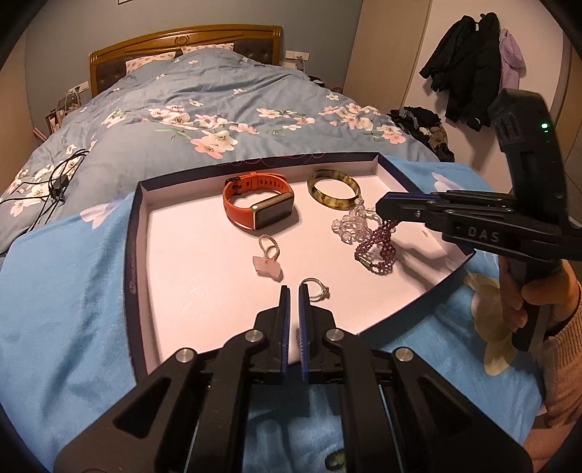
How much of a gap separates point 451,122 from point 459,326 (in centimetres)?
173.5

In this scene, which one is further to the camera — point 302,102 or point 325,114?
point 302,102

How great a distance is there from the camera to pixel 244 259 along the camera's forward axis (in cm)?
17.2

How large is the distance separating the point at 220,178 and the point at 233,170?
0.053ft

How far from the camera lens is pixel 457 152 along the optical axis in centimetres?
125.4

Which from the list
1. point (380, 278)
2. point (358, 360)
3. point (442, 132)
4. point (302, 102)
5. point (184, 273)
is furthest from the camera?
point (442, 132)

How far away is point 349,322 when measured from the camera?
149 millimetres

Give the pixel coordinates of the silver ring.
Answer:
(315, 288)

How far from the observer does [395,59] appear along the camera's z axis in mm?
1406

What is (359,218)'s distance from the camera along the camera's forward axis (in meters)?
0.22

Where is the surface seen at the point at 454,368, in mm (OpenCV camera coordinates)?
(135, 112, 125)

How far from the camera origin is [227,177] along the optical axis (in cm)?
21.4

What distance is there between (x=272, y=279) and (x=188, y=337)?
0.07 m

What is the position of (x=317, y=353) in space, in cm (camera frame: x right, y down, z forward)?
(0.9, 4.4, 7.5)

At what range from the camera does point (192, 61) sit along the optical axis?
107.9 centimetres

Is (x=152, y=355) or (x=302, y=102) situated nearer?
(x=152, y=355)

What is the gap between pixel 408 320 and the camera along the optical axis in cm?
15.5

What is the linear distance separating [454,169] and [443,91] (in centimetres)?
143.3

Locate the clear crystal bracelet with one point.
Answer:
(347,224)
